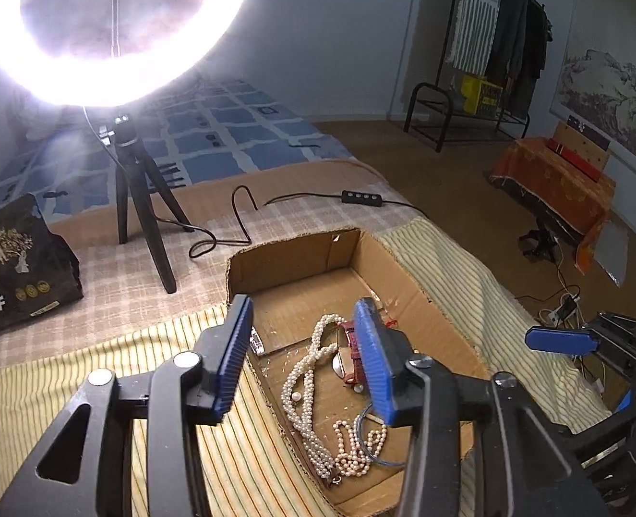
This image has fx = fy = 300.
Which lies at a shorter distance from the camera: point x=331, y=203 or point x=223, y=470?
Point x=223, y=470.
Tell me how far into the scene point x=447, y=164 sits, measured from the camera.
1.561 m.
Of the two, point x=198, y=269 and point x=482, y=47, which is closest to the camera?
Point x=198, y=269.
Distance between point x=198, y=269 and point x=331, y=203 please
0.246 m.
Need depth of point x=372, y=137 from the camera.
1.696 m.
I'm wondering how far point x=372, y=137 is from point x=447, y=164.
0.490 m.
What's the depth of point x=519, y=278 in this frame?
0.917 m.
